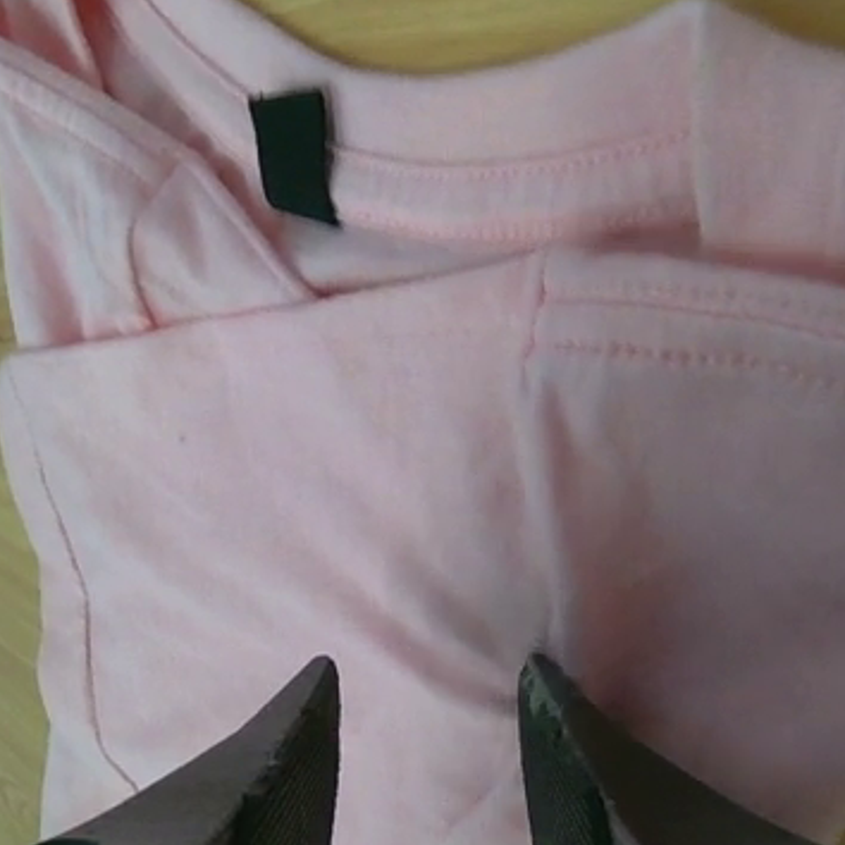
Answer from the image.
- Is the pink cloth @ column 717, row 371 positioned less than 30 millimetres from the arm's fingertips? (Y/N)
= N
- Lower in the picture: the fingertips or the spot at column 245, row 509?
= the fingertips
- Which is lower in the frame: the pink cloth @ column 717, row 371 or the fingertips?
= the fingertips
